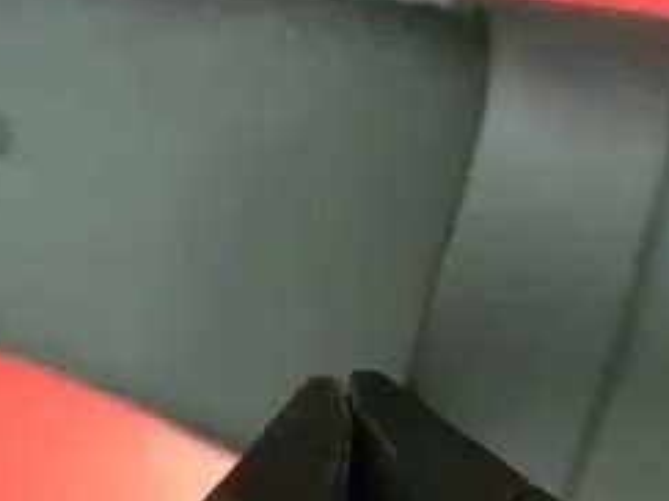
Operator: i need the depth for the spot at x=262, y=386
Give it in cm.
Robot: 15.9
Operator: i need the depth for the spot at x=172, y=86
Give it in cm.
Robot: 15.2
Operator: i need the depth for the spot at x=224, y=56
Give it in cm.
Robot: 14.9
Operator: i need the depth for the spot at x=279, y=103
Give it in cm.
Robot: 14.8
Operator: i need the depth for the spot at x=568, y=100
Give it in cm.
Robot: 11.6
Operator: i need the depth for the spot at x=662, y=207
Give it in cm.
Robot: 11.5
